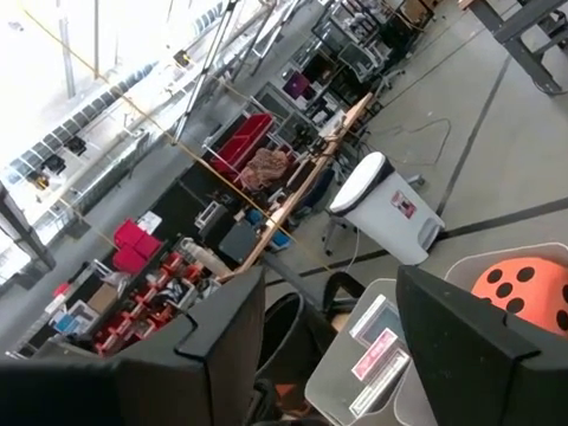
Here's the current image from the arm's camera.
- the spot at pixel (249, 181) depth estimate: 3.44 meters
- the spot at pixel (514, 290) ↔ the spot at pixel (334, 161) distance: 3.17 meters
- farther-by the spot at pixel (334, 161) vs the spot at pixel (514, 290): 3.12 meters
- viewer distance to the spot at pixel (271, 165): 3.45 meters
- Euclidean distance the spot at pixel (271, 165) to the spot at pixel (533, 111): 2.02 meters
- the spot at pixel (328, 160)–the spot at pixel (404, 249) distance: 0.90 meters
